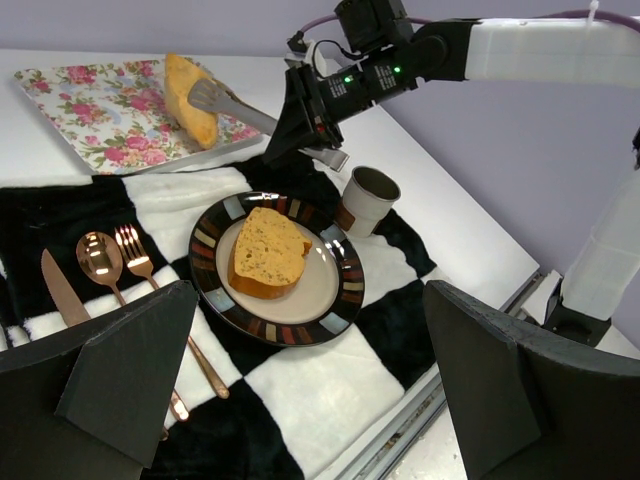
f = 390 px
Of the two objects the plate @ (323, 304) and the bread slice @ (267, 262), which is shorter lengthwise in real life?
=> The bread slice
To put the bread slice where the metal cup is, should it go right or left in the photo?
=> Right
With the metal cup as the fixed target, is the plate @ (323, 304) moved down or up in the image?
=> Up
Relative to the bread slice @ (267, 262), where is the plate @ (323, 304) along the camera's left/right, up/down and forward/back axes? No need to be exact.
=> Right: 6 cm, down: 5 cm, forward: 2 cm
